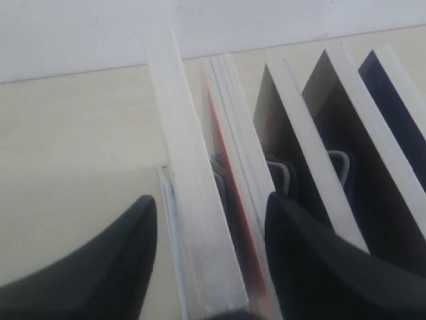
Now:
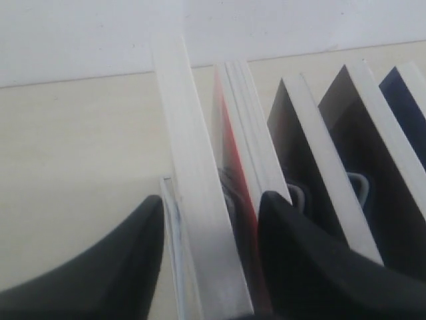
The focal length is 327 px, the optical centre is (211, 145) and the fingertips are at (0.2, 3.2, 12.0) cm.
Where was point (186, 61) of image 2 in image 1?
[177, 53]
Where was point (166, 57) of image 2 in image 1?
[156, 48]
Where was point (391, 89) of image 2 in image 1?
[370, 72]
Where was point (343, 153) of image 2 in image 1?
[326, 136]
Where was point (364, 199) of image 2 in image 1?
[345, 176]
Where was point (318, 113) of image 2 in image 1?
[302, 100]
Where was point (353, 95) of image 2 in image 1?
[334, 80]
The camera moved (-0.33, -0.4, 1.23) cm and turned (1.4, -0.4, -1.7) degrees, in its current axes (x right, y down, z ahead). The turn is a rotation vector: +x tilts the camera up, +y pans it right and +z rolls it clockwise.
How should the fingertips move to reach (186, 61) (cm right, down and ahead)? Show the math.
Match in image 1: (177, 53)
Lens distortion: small
With the camera's turn undone = (177, 53) rotated by (-1.4, 0.4, 1.7) degrees = (182, 61)
Shift in x = 182 - 186 = -4 px, too small to triangulate
Estimated depth ~ 16.8 cm
Right of the camera = (x - centre x) * depth / focal length = (186 - 211) * 16.8 / 327 = -1.3 cm
Down from the camera = (y - centre y) * depth / focal length = (61 - 145) * 16.8 / 327 = -4.3 cm
Offset = (right, down, depth) - fingertips = (-1.3, -4.3, 16.8) - (0.2, 3.2, 12.0) = (-1.5, -7.5, 4.8) cm
Between the fingers? no
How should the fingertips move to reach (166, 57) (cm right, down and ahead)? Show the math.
Match in image 1: (156, 48)
Lens distortion: small
With the camera's turn undone = (156, 48) rotated by (-1.4, 0.4, 1.7) degrees = (161, 55)
Shift in x = 161 - 166 = -5 px, too small to triangulate
Estimated depth ~ 16.7 cm
Right of the camera = (x - centre x) * depth / focal length = (166 - 211) * 16.7 / 327 = -2.3 cm
Down from the camera = (y - centre y) * depth / focal length = (57 - 145) * 16.7 / 327 = -4.5 cm
Offset = (right, down, depth) - fingertips = (-2.3, -4.5, 16.7) - (0.2, 3.2, 12.0) = (-2.5, -7.7, 4.7) cm
Between the fingers? no
